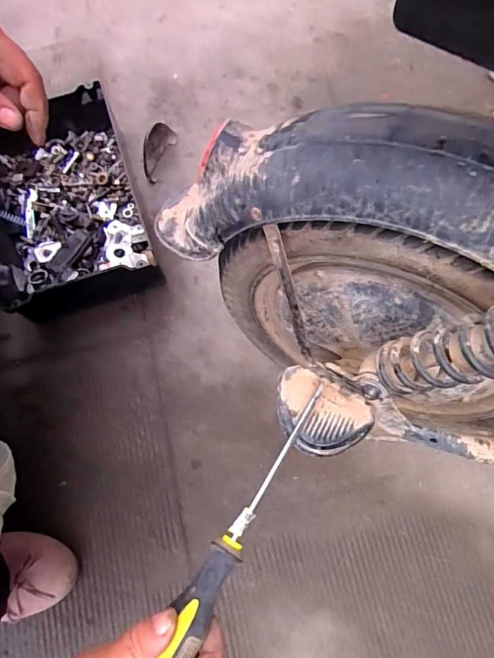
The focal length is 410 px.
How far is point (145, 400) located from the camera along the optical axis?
595mm

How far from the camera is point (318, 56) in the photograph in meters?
0.778

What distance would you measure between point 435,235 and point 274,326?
0.269 metres

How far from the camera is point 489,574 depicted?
19.99 inches

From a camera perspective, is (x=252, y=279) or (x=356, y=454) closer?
(x=252, y=279)

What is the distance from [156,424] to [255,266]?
30.9 centimetres

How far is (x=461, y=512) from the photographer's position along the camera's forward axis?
531 mm

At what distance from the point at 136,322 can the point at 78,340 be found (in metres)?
0.090

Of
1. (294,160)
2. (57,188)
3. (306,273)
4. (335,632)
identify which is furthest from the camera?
(57,188)

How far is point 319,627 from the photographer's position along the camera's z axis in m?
0.501

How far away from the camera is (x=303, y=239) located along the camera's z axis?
31.7cm

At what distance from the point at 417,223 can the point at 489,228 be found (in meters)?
0.038

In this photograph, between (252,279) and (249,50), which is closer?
(252,279)

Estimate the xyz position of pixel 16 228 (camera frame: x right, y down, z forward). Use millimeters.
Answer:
(-347, -150, 642)

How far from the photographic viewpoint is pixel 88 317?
0.636 meters

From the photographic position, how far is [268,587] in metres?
0.518

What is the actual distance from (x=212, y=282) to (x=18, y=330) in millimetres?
302

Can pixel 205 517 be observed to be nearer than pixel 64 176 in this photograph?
Yes

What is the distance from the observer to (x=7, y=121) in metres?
0.307

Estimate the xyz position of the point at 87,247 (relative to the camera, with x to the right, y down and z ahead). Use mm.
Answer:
(-240, -123, 638)

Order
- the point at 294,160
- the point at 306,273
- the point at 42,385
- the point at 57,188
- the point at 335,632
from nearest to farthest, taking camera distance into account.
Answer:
the point at 294,160, the point at 306,273, the point at 335,632, the point at 42,385, the point at 57,188

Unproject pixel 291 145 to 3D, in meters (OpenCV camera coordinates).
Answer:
(0.029, -0.118, 0.272)

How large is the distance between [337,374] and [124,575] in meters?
0.403
